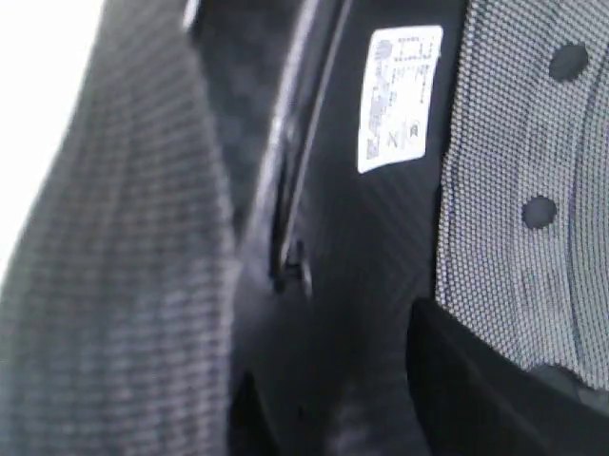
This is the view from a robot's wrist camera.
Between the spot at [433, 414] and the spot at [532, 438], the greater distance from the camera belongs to the spot at [433, 414].
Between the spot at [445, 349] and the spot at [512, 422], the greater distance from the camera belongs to the spot at [445, 349].
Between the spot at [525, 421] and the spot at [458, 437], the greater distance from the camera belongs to the spot at [458, 437].
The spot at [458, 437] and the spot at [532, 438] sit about 2.8 cm from each other.
